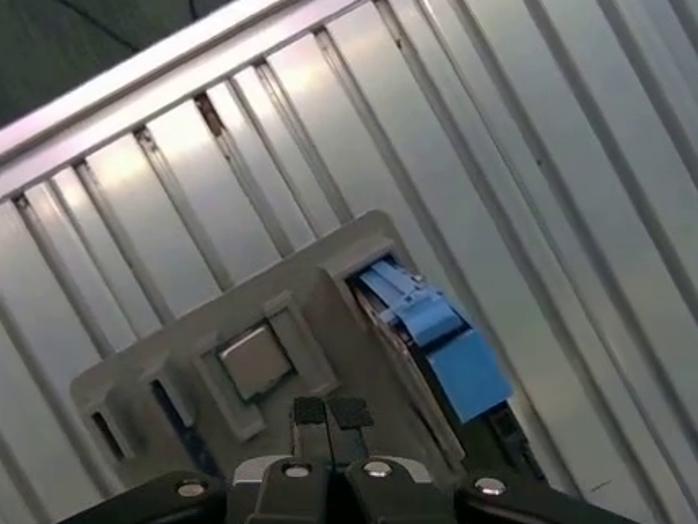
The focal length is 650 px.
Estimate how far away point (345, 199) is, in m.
0.379
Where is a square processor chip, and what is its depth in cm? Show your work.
Pixel: (251, 360)
Edges: (241, 338), (271, 388)
Apparent size = √((271 − 241)² + (388 − 338)²) = 58 px
True size ≈ 3.3 cm
Depth = focal length × true size ÷ apparent size = 650 × 3.3 ÷ 58 = 37.0 cm
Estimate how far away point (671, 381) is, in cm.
38.7
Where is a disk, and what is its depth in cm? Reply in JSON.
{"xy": [438, 342], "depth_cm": 22.3}
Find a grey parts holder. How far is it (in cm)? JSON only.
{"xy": [288, 308], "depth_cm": 35.9}
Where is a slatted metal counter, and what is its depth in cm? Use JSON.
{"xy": [549, 106], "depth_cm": 38.5}
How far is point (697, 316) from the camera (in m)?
0.388
